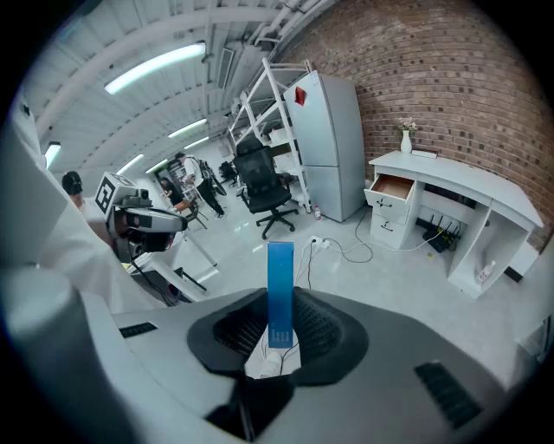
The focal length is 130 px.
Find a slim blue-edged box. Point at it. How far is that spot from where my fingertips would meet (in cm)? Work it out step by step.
Where the fingertips would meet: pixel (270, 284), depth ≈ 10.7 cm
Slim blue-edged box: pixel (279, 290), depth ≈ 10.0 cm
Ahead = object depth - fingertip depth = 10.0 - 10.7 = -0.7 cm
Right of the fingertips ≈ 0.7 cm
Down from the fingertips ≈ 0.2 cm
Total distance = sqrt(ahead^2 + right^2 + down^2) = sqrt((-0.7)^2 + 0.7^2 + 0.2^2) = 1.0 cm
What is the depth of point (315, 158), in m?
1.374
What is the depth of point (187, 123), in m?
3.508
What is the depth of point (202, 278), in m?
1.540
